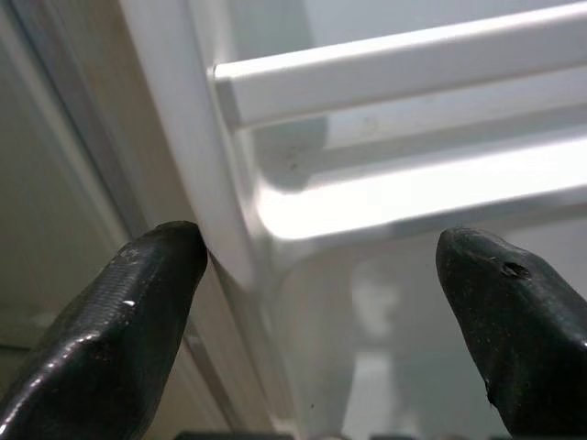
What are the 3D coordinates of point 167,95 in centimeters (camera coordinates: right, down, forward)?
(-2.5, -2.5, 7.3)

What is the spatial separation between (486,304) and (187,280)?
6.5 centimetres

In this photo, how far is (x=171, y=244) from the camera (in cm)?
8.0

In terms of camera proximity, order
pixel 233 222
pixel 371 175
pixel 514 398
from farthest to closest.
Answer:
pixel 371 175 → pixel 233 222 → pixel 514 398

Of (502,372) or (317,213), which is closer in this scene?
(502,372)

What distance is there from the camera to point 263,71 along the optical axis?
0.246 ft

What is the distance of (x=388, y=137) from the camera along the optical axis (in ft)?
0.410

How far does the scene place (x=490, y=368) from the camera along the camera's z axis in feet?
0.245

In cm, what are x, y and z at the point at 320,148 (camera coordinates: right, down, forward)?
(0.8, -2.4, 12.4)

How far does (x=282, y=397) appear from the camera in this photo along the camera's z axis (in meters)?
0.146

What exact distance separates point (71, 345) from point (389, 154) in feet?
0.329

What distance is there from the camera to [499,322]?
0.072 meters

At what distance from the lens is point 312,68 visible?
0.251 ft

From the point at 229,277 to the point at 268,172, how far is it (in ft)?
0.114

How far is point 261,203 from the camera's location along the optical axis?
104 millimetres

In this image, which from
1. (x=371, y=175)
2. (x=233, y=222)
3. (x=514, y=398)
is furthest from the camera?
(x=371, y=175)

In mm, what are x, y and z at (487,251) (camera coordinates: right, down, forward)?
(41, 7, 80)

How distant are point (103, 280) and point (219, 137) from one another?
0.117 ft

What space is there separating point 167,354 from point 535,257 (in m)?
0.077

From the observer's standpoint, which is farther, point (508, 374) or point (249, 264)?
point (249, 264)

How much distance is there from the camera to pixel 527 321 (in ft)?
0.210

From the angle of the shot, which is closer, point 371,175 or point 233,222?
point 233,222
